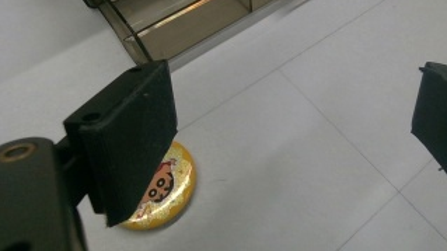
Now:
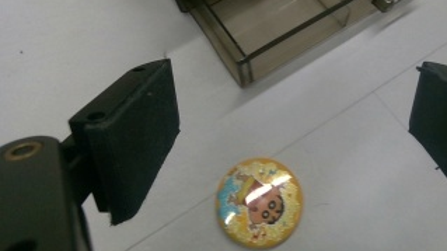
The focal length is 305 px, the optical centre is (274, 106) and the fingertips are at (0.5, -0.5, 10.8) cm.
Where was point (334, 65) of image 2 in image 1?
[240, 46]
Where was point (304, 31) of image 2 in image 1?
[202, 6]
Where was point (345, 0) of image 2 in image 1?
out of view
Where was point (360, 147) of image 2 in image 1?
[262, 121]
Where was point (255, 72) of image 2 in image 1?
[152, 52]
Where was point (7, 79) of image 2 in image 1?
out of view
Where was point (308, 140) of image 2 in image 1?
[209, 118]
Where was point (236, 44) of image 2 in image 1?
[126, 23]
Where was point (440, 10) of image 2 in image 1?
out of view
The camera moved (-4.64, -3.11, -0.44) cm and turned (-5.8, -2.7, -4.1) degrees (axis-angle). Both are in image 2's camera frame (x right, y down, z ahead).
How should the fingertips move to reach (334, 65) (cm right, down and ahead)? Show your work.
Same point in image 1: (240, 46)
Lens distortion: small
Without the rotation = (240, 46) rotated by (5.8, 2.7, 4.1) degrees = (259, 12)
Parallax in x = 259 - 334 = -75 px
Pixels from centre = 259 - 274 = -15 px
Depth = (focal length * move right - pixels from centre * move ahead) / parallax = (305 * (-4.64) - (-15) * (-0.44)) / (-75) = (-1415.2 - 6.6) / (-75) = -1421.8 / (-75) = 19.0 cm
Right of the camera = (x - centre x) * depth / focal length = (334 - 274) * 19.0 / 305 = 3.7 cm
Down from the camera = (y - centre y) * depth / focal length = (65 - 106) * 19.0 / 305 = -2.6 cm
Offset = (right, down, depth) - fingertips = (3.7, -2.6, 19.0) - (0.5, -0.5, 10.8) = (3.2, -2.1, 8.2) cm
Would closing now pinch that exact spot? no
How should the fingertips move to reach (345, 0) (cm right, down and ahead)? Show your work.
Same point in image 1: out of view, so can't triangulate
Estimated depth ≈ 17.1 cm
Right of the camera = (x - centre x) * depth / focal length = (345 - 274) * 17.1 / 305 = 4.0 cm
Down from the camera = (y - centre y) * depth / focal length = (0 - 106) * 17.1 / 305 = -5.9 cm
Offset = (right, down, depth) - fingertips = (4.0, -5.9, 17.1) - (0.5, -0.5, 10.8) = (3.5, -5.4, 6.3) cm
Would closing now pinch that exact spot? no
